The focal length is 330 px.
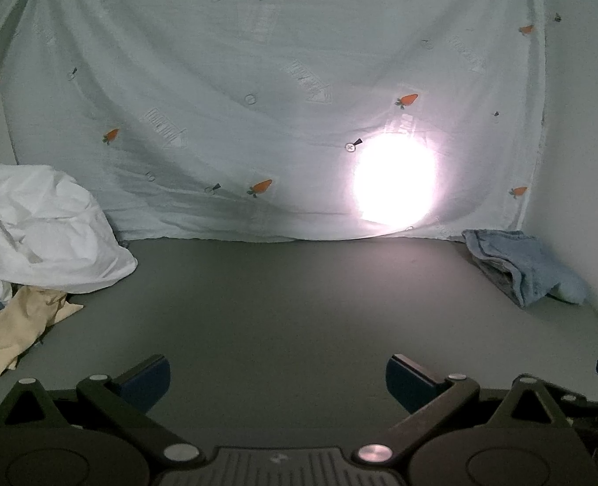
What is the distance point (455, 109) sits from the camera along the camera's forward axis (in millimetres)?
826

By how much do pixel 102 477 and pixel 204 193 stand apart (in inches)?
36.15

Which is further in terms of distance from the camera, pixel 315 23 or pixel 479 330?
pixel 315 23

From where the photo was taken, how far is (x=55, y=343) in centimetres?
46.0

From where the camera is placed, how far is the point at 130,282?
0.678m

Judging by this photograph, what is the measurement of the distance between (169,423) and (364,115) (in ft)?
2.758

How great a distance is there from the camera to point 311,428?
1.228 feet

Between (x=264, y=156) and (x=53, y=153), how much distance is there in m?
0.700

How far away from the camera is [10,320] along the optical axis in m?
0.417

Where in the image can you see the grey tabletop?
[278, 312]

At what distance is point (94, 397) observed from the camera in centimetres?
6.9

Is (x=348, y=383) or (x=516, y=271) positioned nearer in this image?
(x=348, y=383)

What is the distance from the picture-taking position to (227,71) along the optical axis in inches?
30.26

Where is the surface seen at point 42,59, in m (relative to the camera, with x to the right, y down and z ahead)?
(-0.802, -0.622, 0.668)

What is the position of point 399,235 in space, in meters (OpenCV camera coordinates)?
(0.320, -0.027, 1.000)

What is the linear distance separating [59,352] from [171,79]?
2.388 ft

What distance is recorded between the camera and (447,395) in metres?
0.079
